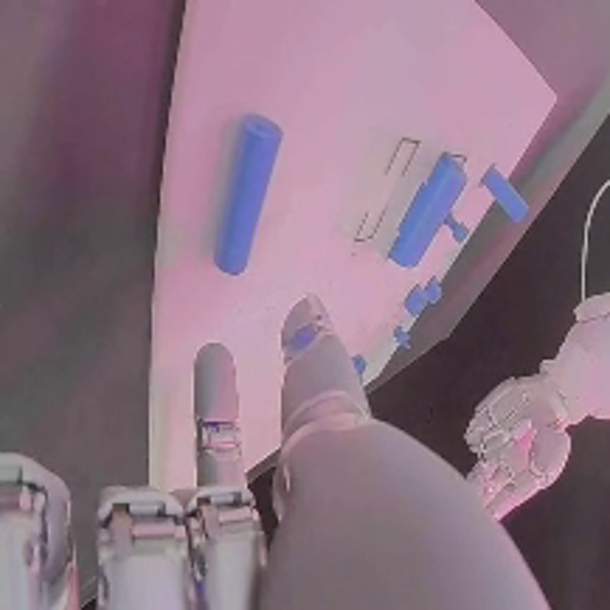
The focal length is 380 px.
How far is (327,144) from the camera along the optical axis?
6.73 inches

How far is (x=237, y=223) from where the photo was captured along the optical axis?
136mm

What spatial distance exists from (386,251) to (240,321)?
4.33 inches

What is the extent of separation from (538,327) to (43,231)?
36.80 inches

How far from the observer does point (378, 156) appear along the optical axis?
7.85 inches

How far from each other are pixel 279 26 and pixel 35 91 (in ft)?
0.245

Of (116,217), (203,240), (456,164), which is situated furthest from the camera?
(456,164)

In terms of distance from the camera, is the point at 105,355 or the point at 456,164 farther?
the point at 456,164

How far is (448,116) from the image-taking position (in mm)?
221

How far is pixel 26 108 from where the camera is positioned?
0.080 m

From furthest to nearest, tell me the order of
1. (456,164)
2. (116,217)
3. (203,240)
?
(456,164)
(203,240)
(116,217)

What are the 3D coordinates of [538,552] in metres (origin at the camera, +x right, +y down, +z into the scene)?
(0.708, 0.538, 0.891)

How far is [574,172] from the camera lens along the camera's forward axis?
0.655 meters

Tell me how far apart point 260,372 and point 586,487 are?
1.040 m

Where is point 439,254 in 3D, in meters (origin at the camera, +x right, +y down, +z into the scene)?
(0.134, -0.045, 0.376)

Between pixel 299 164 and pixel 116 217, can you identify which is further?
pixel 299 164

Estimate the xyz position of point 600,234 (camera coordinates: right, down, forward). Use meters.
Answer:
(0.588, -0.154, 0.651)

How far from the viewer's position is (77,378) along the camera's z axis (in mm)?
144

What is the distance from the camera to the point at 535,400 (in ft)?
1.185

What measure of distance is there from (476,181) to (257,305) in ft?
0.729

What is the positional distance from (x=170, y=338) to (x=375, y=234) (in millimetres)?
132

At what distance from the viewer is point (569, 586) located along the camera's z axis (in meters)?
0.836

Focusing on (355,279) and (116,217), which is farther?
(355,279)
